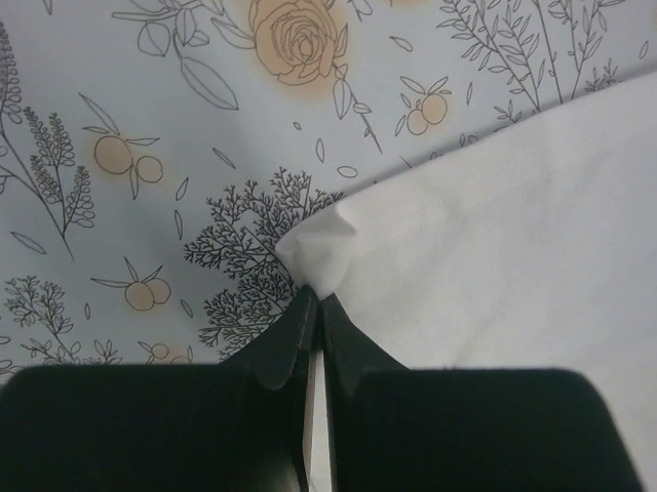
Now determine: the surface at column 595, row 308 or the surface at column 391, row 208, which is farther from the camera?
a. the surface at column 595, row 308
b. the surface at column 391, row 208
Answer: a
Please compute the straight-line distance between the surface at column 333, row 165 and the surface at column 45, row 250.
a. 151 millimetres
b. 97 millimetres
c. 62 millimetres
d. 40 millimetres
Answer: b
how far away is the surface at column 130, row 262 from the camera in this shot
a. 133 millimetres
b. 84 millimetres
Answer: a
